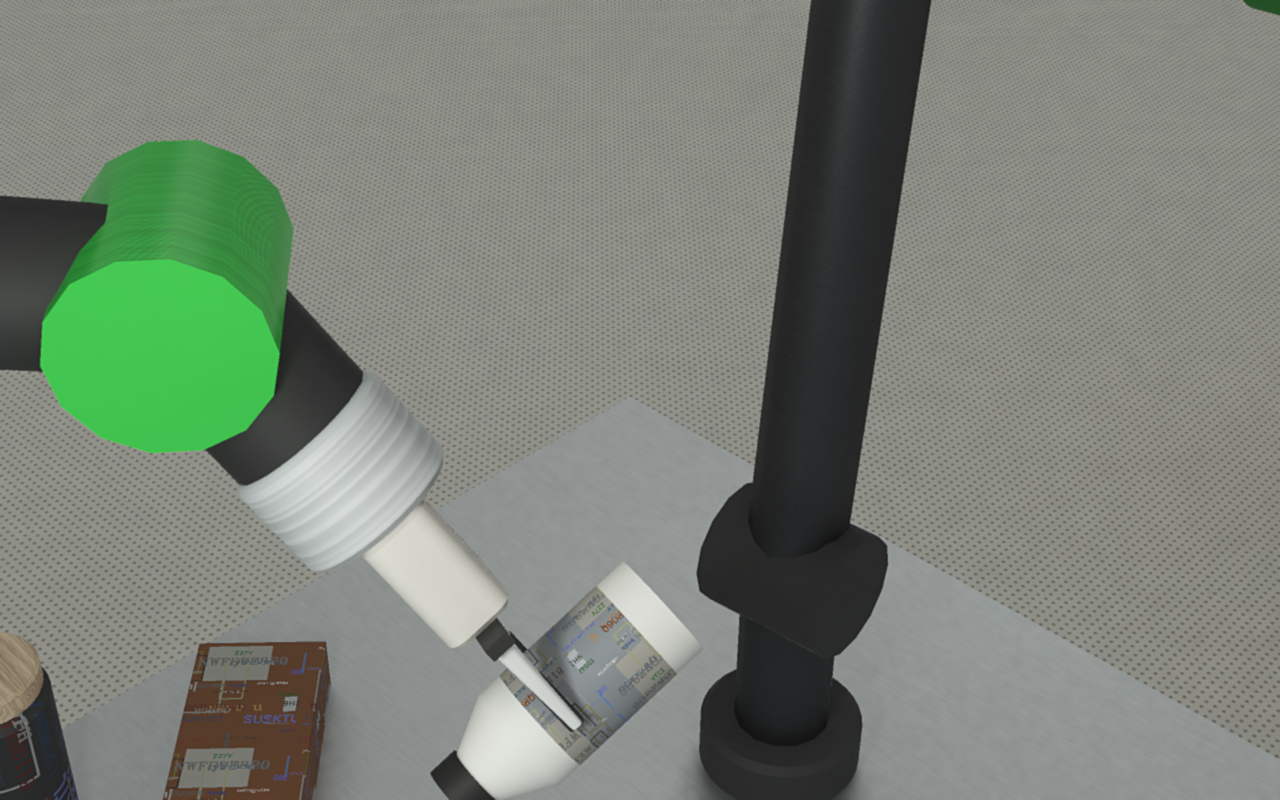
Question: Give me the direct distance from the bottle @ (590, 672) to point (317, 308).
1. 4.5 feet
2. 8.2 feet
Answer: 2.

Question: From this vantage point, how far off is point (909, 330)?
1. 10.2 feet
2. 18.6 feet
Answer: 1.

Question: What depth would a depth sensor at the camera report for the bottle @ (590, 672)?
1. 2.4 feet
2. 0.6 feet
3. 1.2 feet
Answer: 1.

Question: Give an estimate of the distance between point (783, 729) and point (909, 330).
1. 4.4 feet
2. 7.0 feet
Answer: 2.

